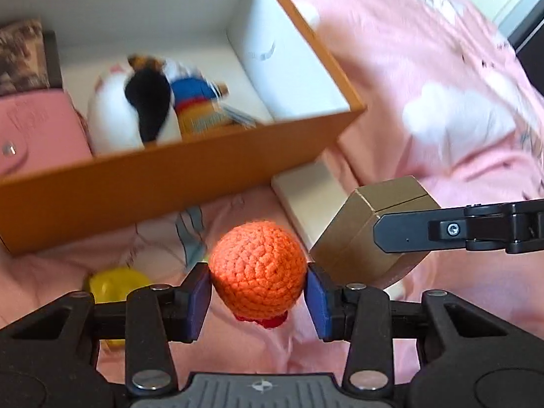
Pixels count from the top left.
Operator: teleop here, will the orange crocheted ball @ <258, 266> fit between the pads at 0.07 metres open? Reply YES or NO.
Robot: YES.
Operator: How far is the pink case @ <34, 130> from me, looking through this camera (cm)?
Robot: 22.9 centimetres from the camera.
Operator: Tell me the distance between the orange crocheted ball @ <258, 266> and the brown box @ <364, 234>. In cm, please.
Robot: Estimated: 7.6 centimetres.
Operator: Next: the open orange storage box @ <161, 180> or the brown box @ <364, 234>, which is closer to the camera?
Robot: That would be the brown box.
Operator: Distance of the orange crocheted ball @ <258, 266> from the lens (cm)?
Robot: 13.0 centimetres.
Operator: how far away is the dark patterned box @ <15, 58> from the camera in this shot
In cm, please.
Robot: The camera is 24.6 centimetres from the dark patterned box @ <15, 58>.
